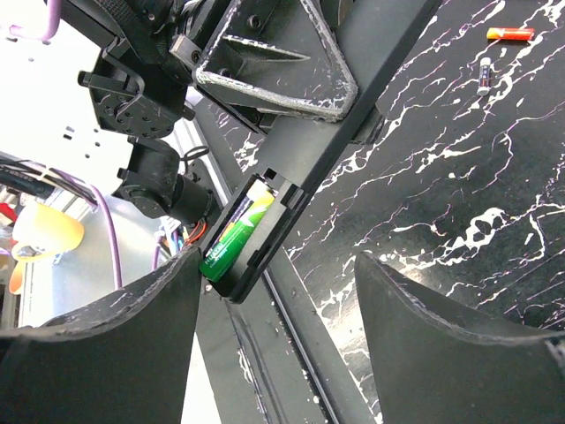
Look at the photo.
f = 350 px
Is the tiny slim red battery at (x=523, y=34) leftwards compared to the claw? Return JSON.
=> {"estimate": false}
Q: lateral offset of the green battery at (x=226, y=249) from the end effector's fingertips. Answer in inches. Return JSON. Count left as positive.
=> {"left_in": 0.9}
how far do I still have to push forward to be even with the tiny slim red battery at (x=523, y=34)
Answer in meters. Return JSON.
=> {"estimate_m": 0.288}
